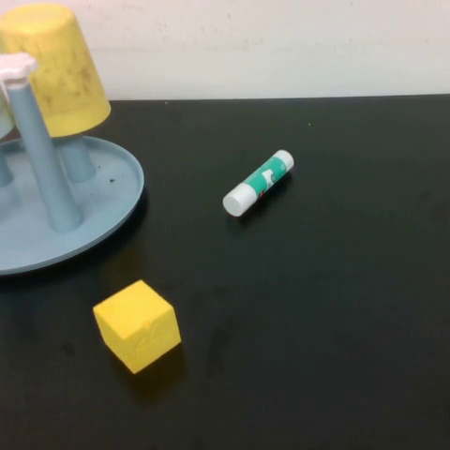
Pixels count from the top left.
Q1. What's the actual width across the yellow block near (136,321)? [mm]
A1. 47

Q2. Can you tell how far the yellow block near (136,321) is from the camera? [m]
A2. 0.330

